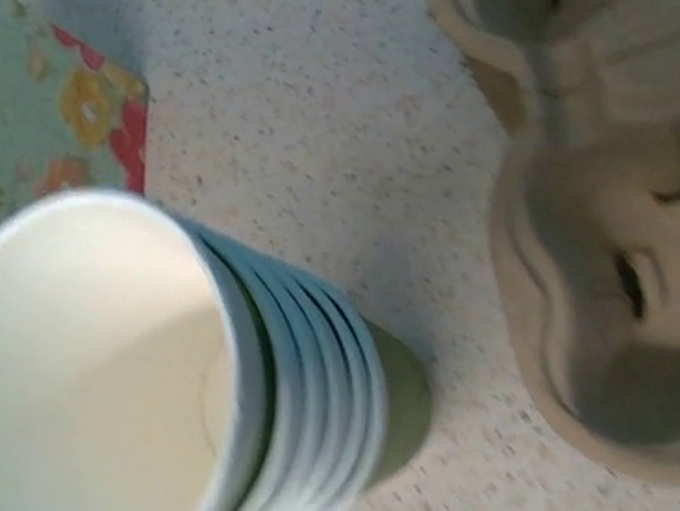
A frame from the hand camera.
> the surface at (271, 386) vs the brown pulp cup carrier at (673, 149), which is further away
brown pulp cup carrier at (673, 149)
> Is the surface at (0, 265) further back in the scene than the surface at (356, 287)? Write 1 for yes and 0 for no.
0
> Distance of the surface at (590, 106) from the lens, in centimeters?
19.8
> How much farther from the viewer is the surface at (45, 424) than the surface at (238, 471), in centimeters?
4.6
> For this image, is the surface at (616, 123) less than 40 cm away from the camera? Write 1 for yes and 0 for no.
1
